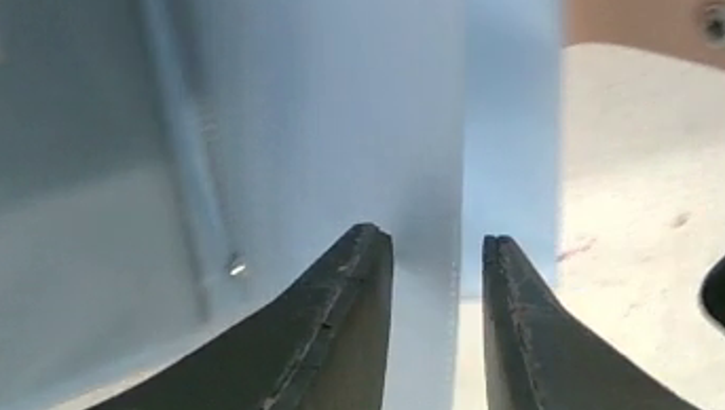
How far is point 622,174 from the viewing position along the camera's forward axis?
0.248 m

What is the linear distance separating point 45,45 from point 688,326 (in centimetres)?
22.5

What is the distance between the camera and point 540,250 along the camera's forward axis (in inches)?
9.40

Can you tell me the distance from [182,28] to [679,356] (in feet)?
0.702

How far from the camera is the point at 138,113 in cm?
17.9

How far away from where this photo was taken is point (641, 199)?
0.845ft

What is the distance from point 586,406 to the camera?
7.8 centimetres

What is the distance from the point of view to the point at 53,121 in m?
0.173

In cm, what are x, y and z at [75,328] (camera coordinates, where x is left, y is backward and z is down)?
(5.9, -19.9, 2.5)

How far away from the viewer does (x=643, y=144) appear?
24.6cm

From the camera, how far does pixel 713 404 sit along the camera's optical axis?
1.103 feet

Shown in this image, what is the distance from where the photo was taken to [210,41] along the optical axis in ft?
0.575

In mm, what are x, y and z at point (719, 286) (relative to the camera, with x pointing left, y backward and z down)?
(-45, -111, 10)

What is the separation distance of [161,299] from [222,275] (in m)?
0.014

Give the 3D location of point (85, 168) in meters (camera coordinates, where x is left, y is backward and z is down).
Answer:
(0.052, -0.181, -0.007)
